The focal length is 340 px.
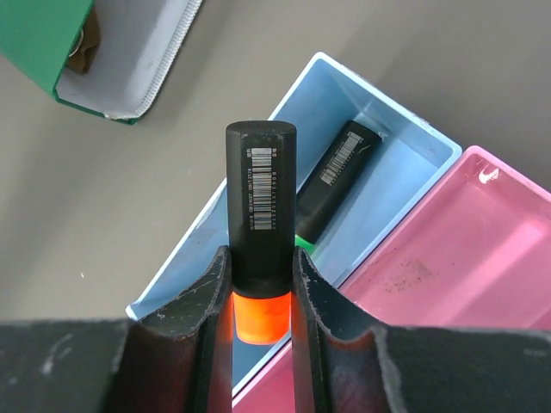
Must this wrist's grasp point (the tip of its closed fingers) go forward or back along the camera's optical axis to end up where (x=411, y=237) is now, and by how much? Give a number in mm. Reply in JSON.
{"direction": "forward", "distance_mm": 39}

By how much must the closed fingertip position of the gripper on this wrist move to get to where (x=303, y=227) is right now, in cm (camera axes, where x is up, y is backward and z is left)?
(0.9, -4.9, -2.0)

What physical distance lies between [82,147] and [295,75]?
22.8 cm

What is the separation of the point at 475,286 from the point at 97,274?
30.3 cm

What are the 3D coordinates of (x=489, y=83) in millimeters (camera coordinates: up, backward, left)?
(67, -176, -113)

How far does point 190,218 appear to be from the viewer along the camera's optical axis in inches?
10.38

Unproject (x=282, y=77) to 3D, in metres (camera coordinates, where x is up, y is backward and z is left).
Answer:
(0.091, -0.232, -0.005)

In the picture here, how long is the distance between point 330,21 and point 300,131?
9.2 cm

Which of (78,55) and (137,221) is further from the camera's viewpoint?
(78,55)

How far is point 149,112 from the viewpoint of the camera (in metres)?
0.288

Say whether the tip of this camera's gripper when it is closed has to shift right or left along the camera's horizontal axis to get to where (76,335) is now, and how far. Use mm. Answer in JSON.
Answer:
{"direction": "left", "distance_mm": 16}

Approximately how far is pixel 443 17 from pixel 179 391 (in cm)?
22.0

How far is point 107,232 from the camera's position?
307 mm

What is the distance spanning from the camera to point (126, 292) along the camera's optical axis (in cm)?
29.3

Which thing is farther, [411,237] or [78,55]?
[78,55]

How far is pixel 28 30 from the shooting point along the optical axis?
0.239 metres

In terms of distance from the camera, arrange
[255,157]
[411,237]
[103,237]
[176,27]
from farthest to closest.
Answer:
[103,237]
[176,27]
[411,237]
[255,157]

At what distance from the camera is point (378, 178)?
0.635 feet

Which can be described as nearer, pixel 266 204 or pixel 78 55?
pixel 266 204

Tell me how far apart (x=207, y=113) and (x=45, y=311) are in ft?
0.901

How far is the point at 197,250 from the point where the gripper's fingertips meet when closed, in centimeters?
6.1

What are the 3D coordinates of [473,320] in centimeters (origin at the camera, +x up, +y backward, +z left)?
(-5.7, -17.2, -10.2)

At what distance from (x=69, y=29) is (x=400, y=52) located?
0.692 feet

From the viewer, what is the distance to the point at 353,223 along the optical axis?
200mm

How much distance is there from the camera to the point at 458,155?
0.117 metres

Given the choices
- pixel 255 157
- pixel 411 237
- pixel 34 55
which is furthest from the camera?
pixel 34 55

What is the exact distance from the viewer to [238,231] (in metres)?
0.126
